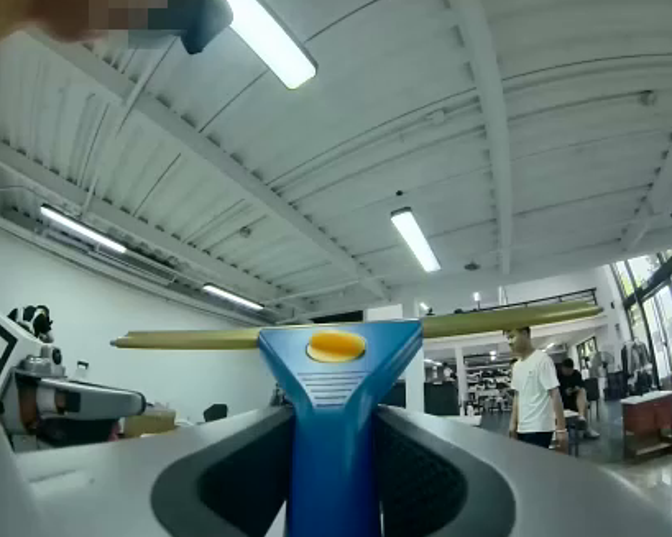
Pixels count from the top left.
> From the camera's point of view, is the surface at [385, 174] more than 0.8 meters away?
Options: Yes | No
Yes
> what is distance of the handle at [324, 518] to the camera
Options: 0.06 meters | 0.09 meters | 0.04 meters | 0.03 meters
0.06 meters
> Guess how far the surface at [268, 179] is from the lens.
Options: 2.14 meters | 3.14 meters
2.14 meters
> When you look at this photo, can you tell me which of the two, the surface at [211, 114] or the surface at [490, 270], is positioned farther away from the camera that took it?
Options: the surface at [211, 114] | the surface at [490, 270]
the surface at [490, 270]
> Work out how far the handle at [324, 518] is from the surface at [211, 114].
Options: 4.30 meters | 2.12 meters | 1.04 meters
2.12 meters
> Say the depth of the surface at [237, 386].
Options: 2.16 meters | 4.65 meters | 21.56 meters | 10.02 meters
4.65 meters
